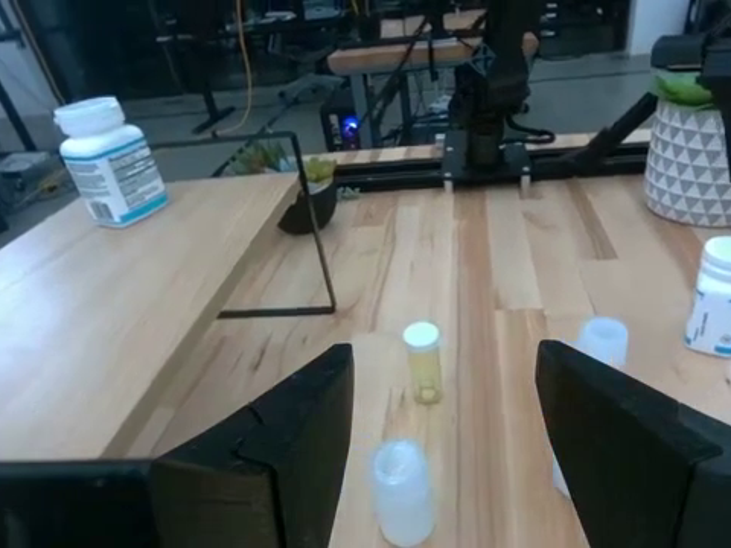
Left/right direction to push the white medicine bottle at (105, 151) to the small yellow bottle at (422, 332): right.
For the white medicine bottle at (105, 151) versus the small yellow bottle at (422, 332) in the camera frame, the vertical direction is up.
